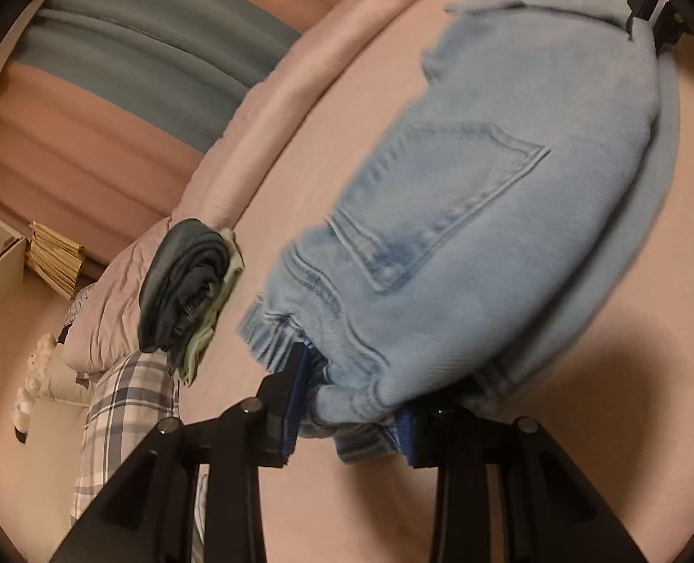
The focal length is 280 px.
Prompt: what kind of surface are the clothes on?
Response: a bed with a pink sheet

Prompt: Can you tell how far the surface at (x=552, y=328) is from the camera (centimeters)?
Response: About 8.5 cm

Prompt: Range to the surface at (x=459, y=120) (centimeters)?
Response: About 14.9 cm

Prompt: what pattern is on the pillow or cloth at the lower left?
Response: it has a plaid pattern of dark crossing lines on a pale background.

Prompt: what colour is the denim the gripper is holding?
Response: light blue

